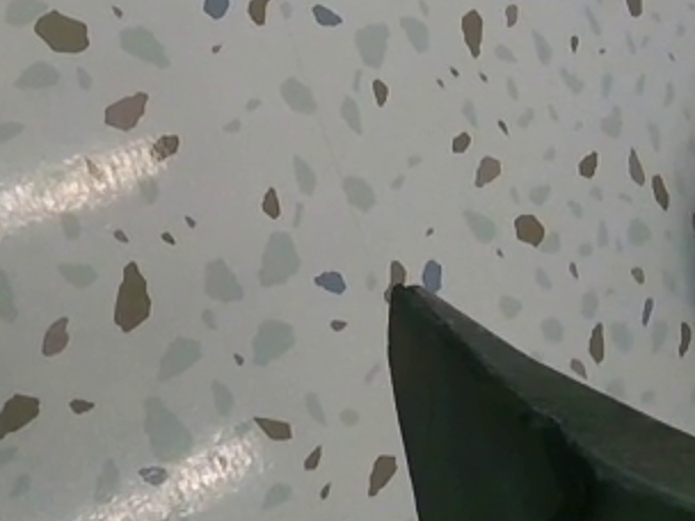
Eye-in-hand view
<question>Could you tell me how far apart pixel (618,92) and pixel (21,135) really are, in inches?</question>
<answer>roughly 13.6 in</answer>
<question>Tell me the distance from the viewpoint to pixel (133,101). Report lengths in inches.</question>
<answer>roughly 13.0 in</answer>
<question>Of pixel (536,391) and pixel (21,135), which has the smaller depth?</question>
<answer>pixel (536,391)</answer>
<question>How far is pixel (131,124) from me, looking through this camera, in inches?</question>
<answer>roughly 13.0 in</answer>
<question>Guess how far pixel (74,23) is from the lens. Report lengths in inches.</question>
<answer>roughly 12.5 in</answer>
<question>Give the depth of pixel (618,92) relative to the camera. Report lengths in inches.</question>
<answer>roughly 20.4 in</answer>
